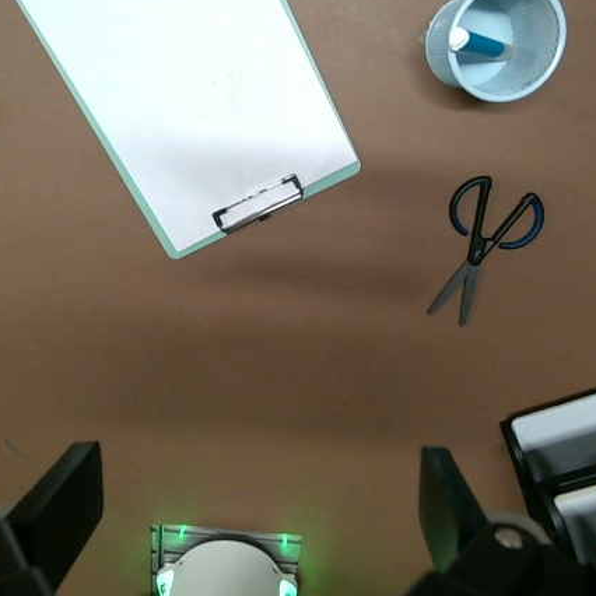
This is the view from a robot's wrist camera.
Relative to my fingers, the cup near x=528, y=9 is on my right.
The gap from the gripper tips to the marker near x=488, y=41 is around 402 millimeters.
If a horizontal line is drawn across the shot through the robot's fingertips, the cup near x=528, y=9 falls above it.
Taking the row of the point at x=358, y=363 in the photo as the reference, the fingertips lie below it.
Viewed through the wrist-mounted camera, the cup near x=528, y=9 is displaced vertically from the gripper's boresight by 235 millimeters up.
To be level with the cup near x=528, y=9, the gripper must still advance 305 millimeters.
